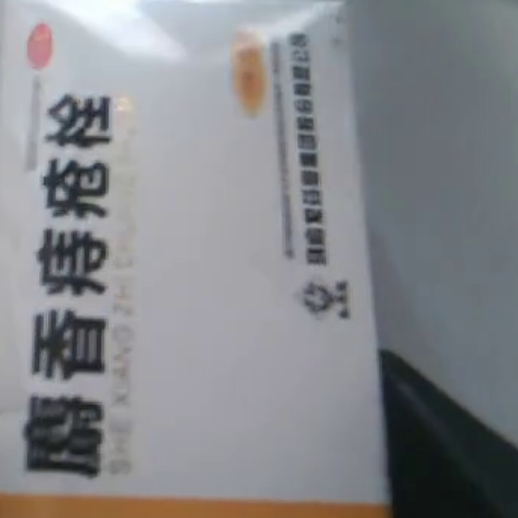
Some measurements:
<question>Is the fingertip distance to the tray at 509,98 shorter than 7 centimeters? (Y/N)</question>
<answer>N</answer>
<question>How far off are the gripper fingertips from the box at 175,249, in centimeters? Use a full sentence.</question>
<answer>The box at 175,249 is located 3.3 centimeters from the end effector's fingertips.</answer>
